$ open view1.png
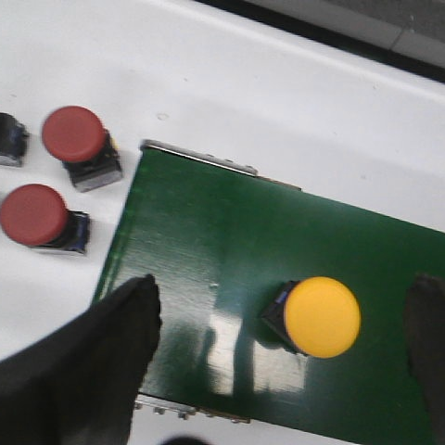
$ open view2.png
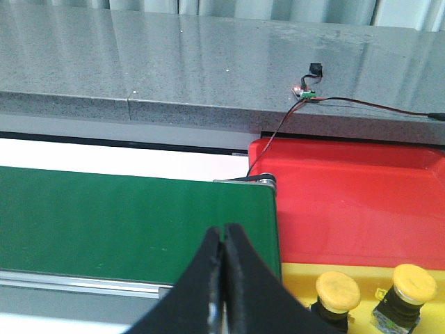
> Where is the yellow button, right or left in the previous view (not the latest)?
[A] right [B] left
[A] right
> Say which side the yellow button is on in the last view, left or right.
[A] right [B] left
[A] right
